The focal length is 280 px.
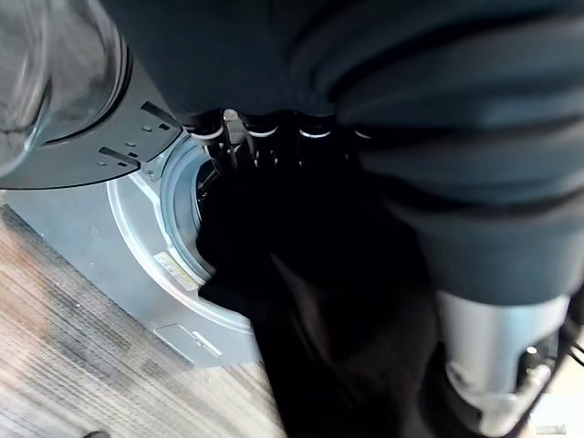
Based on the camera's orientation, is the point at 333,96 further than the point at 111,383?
No

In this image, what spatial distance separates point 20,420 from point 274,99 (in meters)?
0.75

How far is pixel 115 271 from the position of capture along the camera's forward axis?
558 mm

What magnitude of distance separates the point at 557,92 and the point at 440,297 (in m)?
0.06

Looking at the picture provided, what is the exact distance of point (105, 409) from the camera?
600 millimetres

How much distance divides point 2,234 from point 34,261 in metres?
0.07

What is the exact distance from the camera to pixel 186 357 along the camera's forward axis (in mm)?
712

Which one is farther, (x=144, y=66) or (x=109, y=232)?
(x=109, y=232)

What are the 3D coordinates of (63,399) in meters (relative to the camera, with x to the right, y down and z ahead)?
(-0.459, 0.319, 0.554)

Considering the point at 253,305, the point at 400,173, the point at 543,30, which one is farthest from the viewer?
the point at 253,305

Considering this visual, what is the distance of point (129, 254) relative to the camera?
52.1 centimetres

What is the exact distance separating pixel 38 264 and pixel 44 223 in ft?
0.27

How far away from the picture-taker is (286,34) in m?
0.07

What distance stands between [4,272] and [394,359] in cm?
66.1

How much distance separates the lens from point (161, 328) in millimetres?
670

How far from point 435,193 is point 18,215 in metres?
0.69

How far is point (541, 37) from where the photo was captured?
0.154 feet

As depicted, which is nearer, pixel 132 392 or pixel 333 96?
pixel 333 96

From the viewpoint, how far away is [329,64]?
68mm

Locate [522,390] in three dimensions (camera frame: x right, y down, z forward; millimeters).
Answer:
(76, 52, 96)

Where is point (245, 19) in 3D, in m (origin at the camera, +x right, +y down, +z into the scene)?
(-0.012, -0.049, 0.065)

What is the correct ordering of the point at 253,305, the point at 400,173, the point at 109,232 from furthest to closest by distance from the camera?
1. the point at 109,232
2. the point at 253,305
3. the point at 400,173

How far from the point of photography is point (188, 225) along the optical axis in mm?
458
